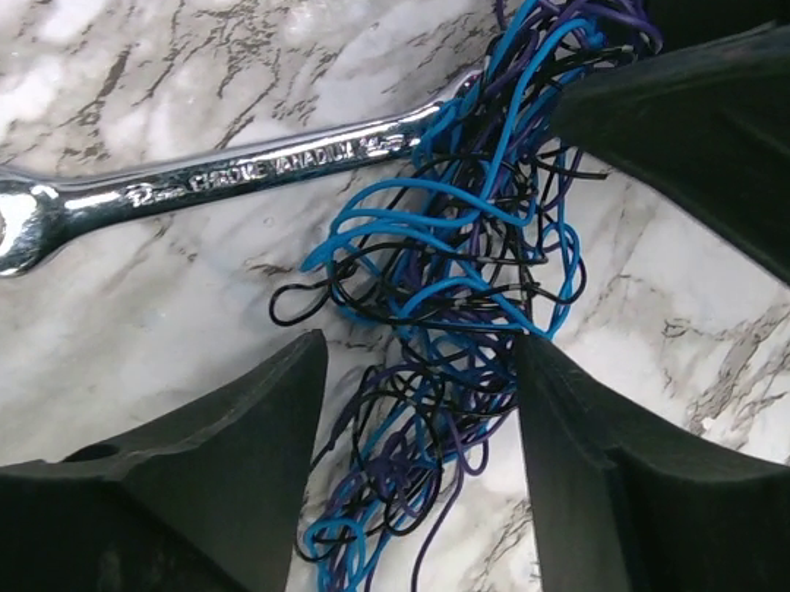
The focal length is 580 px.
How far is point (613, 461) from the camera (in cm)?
7.1
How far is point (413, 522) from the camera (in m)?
0.18
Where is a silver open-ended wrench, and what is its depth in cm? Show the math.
Position in the image: (46, 212)
Edges: (2, 220), (421, 137)
Span in the image = √((421 − 2)² + (220 − 137)²) = 427 px
True span ≈ 10.2 cm
Depth = focal length × true span / span in the image = 580 × 10.2 / 427 = 13.9 cm
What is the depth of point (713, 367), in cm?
23.6
